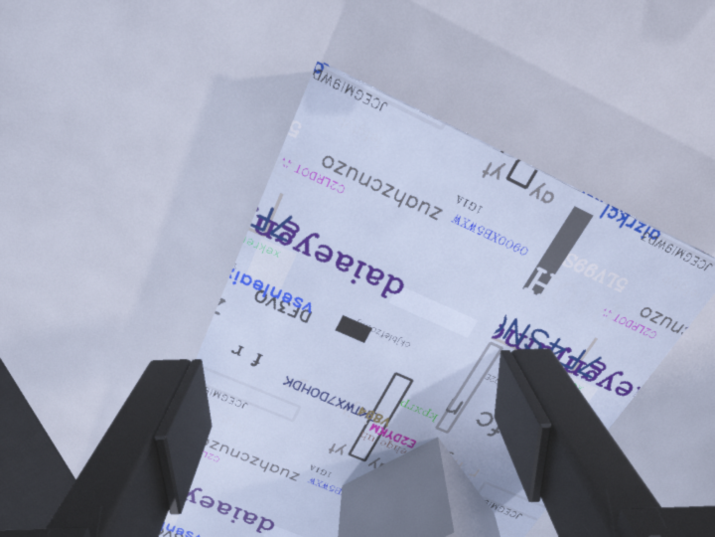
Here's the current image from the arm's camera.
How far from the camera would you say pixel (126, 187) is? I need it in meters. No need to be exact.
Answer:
Roughly 0.20 meters.
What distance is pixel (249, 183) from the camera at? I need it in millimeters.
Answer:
Its depth is about 197 millimeters.
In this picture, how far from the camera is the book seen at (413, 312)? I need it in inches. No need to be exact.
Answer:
Somewhere near 7 inches.
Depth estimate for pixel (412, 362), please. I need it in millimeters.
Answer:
The depth is 196 millimeters.
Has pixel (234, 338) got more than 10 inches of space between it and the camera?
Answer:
no
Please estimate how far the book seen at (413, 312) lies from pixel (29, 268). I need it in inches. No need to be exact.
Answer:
It comes to 6 inches.
